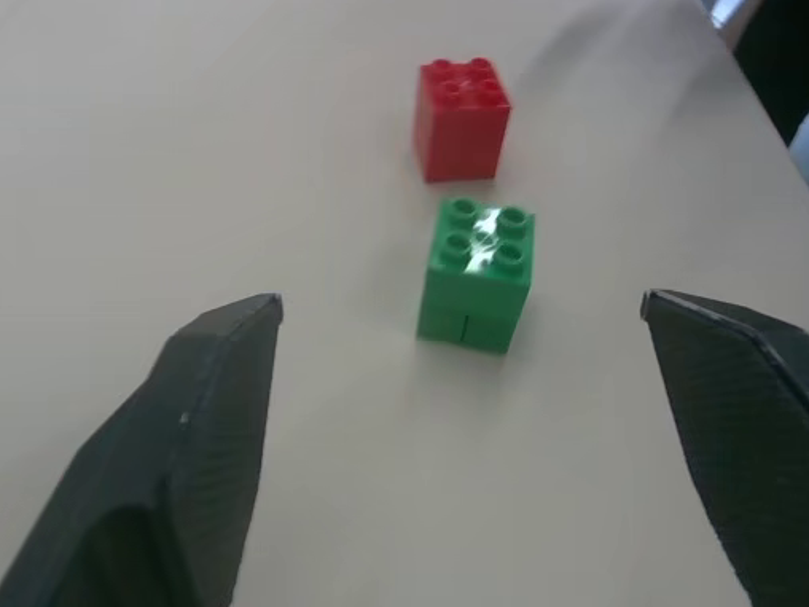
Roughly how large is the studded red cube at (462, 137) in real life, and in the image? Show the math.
Physical span ≈ 4.4 cm
Edge pixels: (462, 64), (462, 179)
Apparent span = 179 - 64 = 115 px
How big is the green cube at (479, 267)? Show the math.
Physical span ≈ 4.2 cm
Edge pixels: (465, 342), (491, 208)
Apparent span = sqrt((491 - 465)^2 + (342 - 208)^2) = 136 px
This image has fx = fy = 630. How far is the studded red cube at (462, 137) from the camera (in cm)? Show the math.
Depth = focal length * physical span / apparent span = 630 * 4.4 / 115 = 24.1 cm
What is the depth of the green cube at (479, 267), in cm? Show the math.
Depth = focal length * physical span / apparent span = 630 * 4.2 / 136 = 19.5 cm
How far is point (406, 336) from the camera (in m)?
0.20
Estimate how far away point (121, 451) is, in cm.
6.1
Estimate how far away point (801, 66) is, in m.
0.87
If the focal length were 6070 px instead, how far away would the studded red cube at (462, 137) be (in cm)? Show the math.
Depth = focal length * physical span / apparent span = 6070 * 4.4 / 115 = 232.2 cm
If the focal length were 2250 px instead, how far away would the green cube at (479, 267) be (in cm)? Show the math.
Depth = focal length * physical span / apparent span = 2250 * 4.2 / 136 = 69.5 cm
